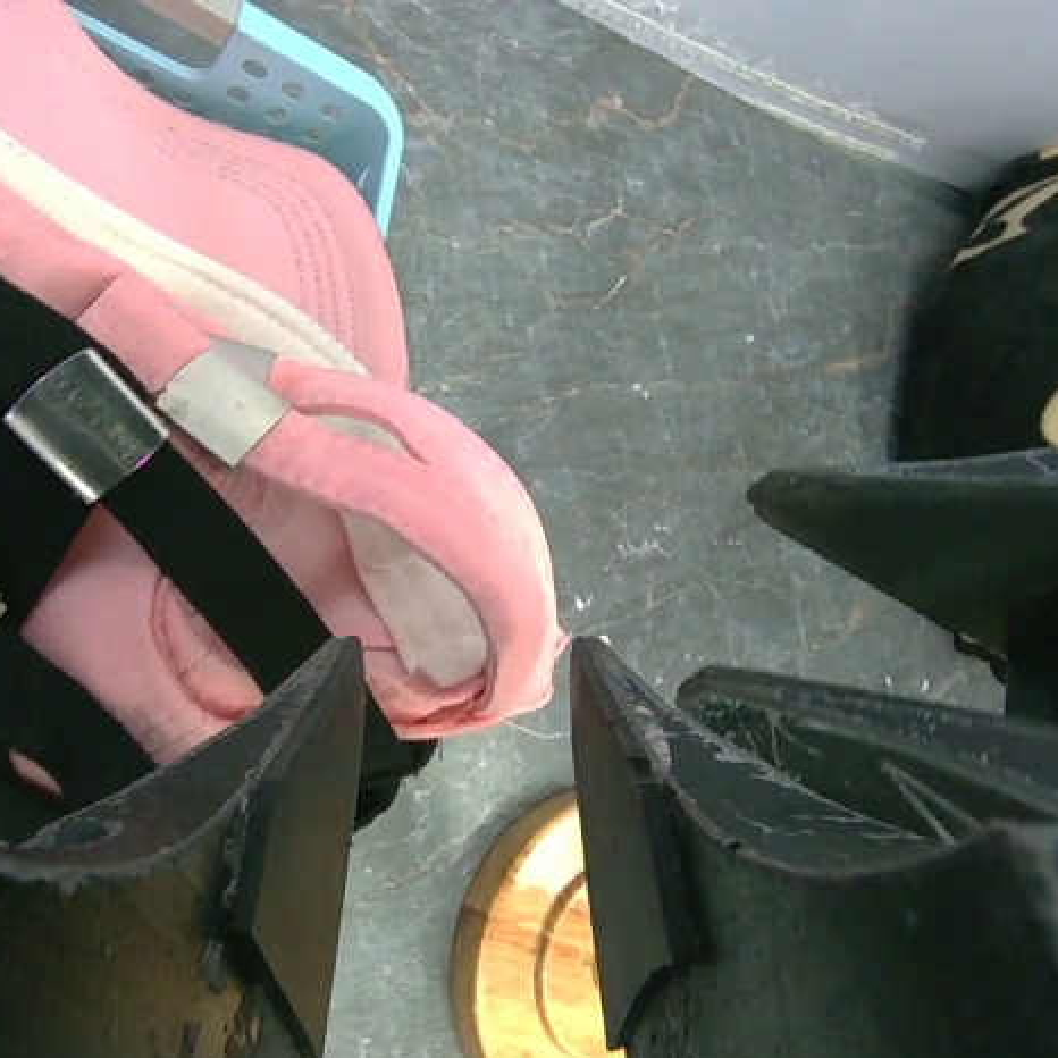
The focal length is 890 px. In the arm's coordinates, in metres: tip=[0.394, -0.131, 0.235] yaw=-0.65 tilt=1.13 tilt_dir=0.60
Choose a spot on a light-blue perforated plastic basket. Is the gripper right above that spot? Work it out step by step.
Light-blue perforated plastic basket: pixel (273, 85)
Where the gripper would land: (135, 669)
Gap right in the picture ≈ 0.017 m
Gap up in the picture ≈ 0.201 m
Picture right, in the arm's axes = (cos(yaw), sin(yaw)) = (cos(-0.65), sin(-0.65)) = (0.796, -0.605)
Picture up, in the arm's axes = (-sin(yaw), cos(yaw)) = (0.605, 0.796)
Move = gap right · picture right + gap up · picture up = 0.017 · (0.796, -0.605) + 0.201 · (0.605, 0.796) = (0.135, 0.150) m
Goal = tip + move = (0.394, -0.131) + (0.135, 0.150) = (0.529, 0.019) m
Distance to move = √(0.135² + 0.150²) = 0.202 m
Lined up (within 0.02 m)? 0.202 ≥ 0.02, so no
